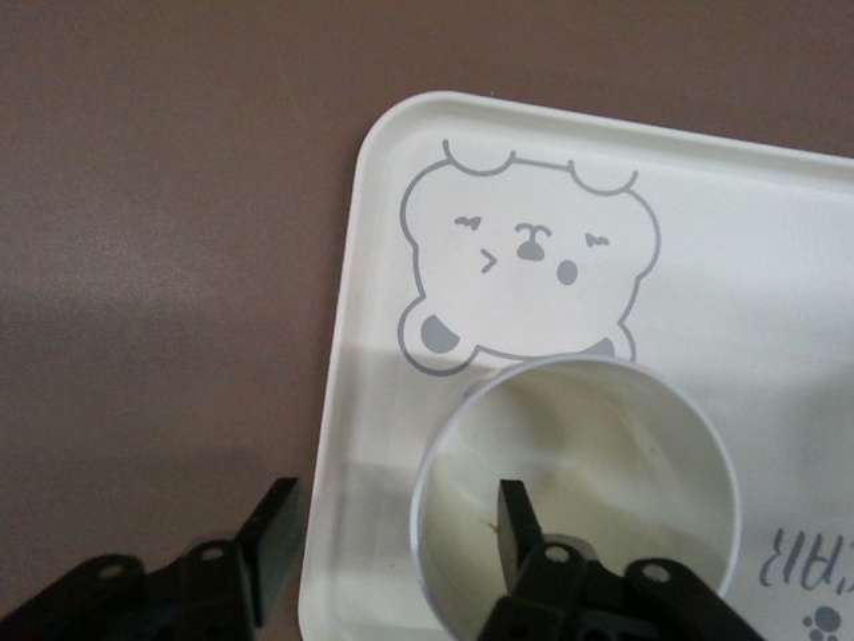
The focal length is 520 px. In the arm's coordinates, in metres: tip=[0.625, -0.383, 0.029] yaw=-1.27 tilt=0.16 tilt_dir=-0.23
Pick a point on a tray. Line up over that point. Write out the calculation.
Tray: pixel (677, 253)
Spot straight below the gripper: (397, 495)
Gap right in the image ≈ 0.113 m
Gap up in the image ≈ 0.092 m
Image right, in the arm's axes = (cos(yaw), sin(yaw)) = (cos(-1.27), sin(-1.27)) = (0.296, -0.955)
Image up, in the arm's axes = (-sin(yaw), cos(yaw)) = (0.955, 0.296)
Move = gap right · image right + gap up · image up = 0.113 · (0.296, -0.955) + 0.092 · (0.955, 0.296) = (0.121, -0.081) m
Target = tip + move = (0.625, -0.383) + (0.121, -0.081) = (0.746, -0.464) m
Length of the move = √(0.121² + (-0.081)²) = 0.146 m
Lined up already (within 0.02 m)? 0.146 ≥ 0.02, so no
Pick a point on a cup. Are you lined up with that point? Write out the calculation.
Cup: pixel (623, 466)
Spot straight below the gripper: (397, 495)
Gap right in the image ≈ 0.075 m
Gap up in the image ≈ 0.015 m
Image right, in the arm's axes = (cos(yaw), sin(yaw)) = (cos(-1.27), sin(-1.27)) = (0.296, -0.955)
Image up, in the arm's axes = (-sin(yaw), cos(yaw)) = (0.955, 0.296)
Move = gap right · image right + gap up · image up = 0.075 · (0.296, -0.955) + 0.015 · (0.955, 0.296) = (0.037, -0.067) m
Target = tip + move = (0.625, -0.383) + (0.037, -0.067) = (0.662, -0.450) m
Length of the move = √(0.037² + (-0.067)²) = 0.077 m
Lined up (within 0.02 m)? 0.077 ≥ 0.02, so no
